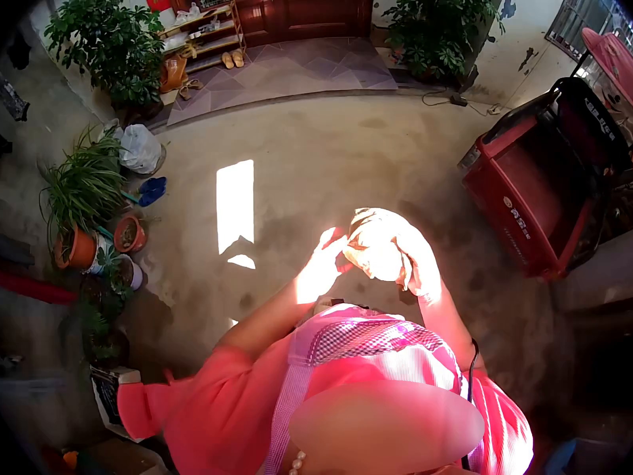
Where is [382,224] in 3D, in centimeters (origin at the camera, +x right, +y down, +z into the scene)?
(10.9, -2.2, 38.9)

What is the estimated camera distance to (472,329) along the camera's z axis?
1.248 m

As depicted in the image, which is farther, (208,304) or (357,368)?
(208,304)

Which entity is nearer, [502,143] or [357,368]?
[357,368]

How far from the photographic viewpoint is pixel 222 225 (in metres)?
1.396

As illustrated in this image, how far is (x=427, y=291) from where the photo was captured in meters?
0.369

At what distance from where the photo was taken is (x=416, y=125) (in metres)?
1.562

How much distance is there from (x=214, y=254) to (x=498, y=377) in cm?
201.7

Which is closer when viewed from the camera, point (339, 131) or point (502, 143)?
point (502, 143)

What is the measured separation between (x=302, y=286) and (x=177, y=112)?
1897 mm

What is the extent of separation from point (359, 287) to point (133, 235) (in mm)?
1492

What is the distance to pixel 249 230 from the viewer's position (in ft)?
4.551

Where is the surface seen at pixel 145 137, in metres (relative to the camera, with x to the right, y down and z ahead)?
(-1.240, -0.707, 1.320)

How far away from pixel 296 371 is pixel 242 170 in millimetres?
1466

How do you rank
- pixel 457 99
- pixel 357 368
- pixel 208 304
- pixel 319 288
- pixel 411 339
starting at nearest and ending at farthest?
1. pixel 357 368
2. pixel 411 339
3. pixel 319 288
4. pixel 208 304
5. pixel 457 99

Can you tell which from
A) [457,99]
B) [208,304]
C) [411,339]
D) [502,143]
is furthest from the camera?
[457,99]

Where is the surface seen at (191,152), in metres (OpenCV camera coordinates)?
(-0.948, -0.633, 1.594)

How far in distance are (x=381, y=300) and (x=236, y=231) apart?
0.898 metres

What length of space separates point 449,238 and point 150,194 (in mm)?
2052

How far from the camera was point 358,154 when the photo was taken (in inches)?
63.47

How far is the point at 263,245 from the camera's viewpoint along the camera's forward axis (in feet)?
4.514

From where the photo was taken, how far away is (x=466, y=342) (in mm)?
333

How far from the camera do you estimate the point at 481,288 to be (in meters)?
1.202
